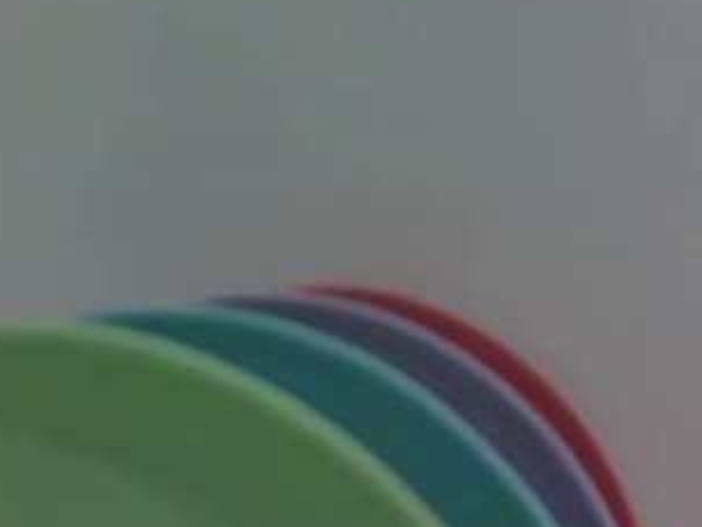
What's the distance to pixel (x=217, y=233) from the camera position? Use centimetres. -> Approximately 45.0 cm.
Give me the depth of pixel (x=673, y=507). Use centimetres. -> Approximately 42.8 cm.
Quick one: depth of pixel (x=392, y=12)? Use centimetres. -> Approximately 44.0 cm.
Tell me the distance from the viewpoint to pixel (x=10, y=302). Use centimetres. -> Approximately 46.4 cm.
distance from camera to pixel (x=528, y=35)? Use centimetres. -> Approximately 43.5 cm.
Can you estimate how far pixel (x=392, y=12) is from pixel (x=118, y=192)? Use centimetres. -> Approximately 10.7 cm.
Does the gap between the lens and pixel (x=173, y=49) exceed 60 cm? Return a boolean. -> False
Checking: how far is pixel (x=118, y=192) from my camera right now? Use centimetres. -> Approximately 45.6 cm.
